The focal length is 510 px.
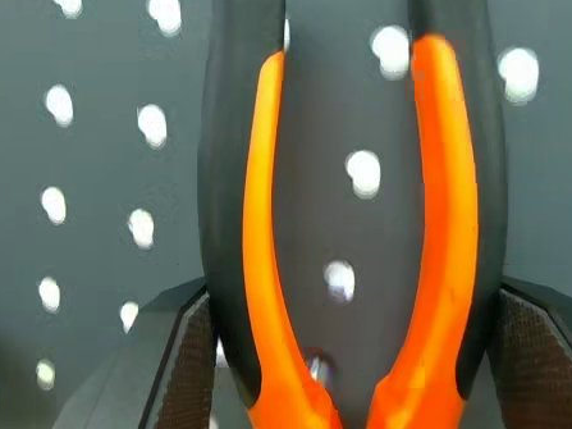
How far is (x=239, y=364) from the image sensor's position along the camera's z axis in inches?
3.24

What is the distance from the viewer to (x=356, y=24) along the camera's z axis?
0.102m

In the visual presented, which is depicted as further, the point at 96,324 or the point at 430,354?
the point at 96,324

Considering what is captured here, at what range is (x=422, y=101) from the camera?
8.7cm

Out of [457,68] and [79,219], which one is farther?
[79,219]

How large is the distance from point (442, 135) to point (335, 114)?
0.029 metres

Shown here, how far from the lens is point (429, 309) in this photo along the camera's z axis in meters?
0.082

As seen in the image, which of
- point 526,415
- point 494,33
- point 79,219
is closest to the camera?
point 526,415

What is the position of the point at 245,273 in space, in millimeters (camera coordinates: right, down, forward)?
(-6, 9, 80)

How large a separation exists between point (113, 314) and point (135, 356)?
2.27 inches

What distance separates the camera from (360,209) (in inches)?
4.17

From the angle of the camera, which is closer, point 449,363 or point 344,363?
point 449,363

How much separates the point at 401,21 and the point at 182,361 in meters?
0.076

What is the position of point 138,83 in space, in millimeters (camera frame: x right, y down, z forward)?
(-33, -29, 114)

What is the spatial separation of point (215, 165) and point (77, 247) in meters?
0.059

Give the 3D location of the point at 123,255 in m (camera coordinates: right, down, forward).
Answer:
(-0.038, 0.010, 0.119)

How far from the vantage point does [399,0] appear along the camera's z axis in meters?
0.100

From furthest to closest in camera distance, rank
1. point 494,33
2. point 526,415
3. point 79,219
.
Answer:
point 79,219 > point 494,33 > point 526,415

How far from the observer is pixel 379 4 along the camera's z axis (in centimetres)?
10.1

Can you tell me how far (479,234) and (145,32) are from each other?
0.082 meters

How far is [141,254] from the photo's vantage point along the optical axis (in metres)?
0.118

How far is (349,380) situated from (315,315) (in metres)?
0.016

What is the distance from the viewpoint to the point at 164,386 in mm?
65
